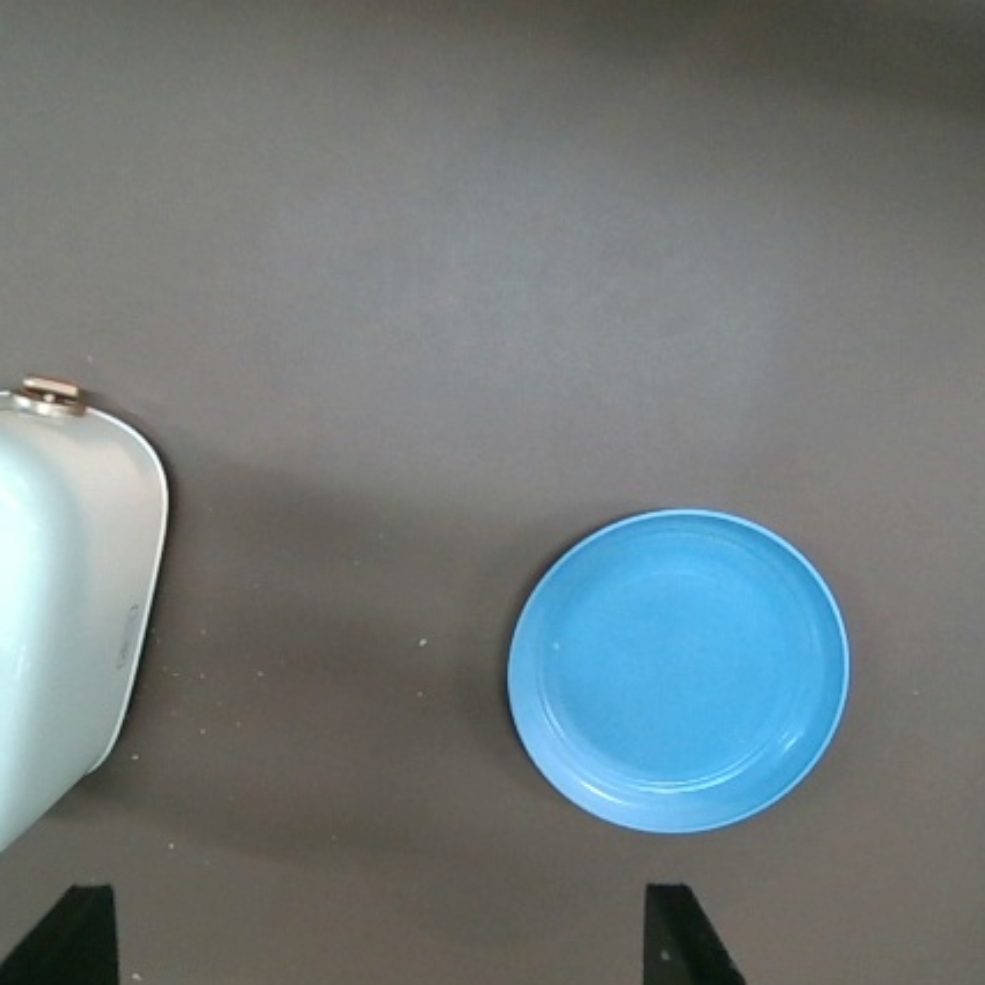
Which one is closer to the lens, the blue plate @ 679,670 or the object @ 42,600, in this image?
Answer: The object @ 42,600
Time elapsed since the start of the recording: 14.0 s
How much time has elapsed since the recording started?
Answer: 14.0 s
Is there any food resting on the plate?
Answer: No, the plate is empty.
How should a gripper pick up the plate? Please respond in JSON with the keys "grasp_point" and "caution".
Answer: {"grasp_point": "the raised rim", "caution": "Grip gently and keep the plate level while lifting."}
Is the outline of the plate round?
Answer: Yes, it is round.
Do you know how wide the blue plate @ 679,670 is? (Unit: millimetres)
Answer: 200 millimetres
